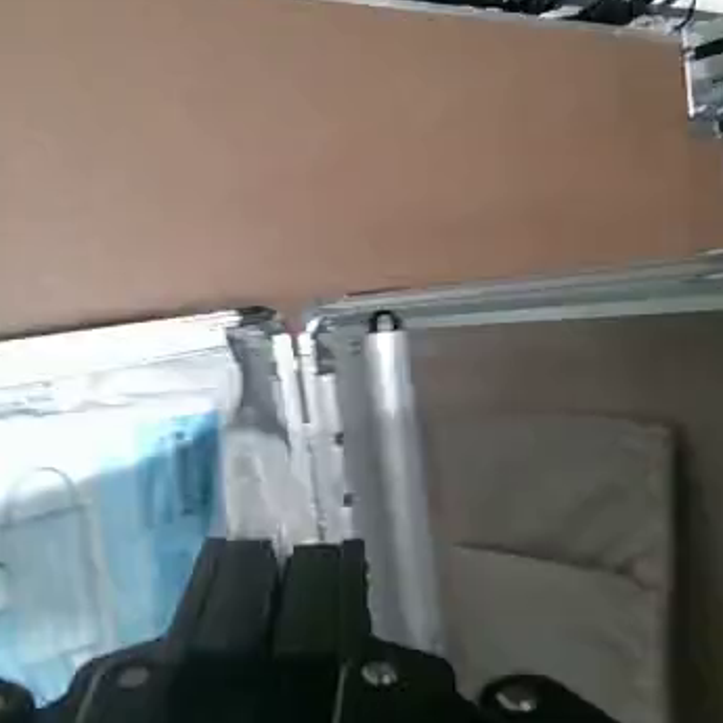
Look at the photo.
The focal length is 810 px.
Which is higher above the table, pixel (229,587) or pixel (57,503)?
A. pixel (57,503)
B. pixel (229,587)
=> B
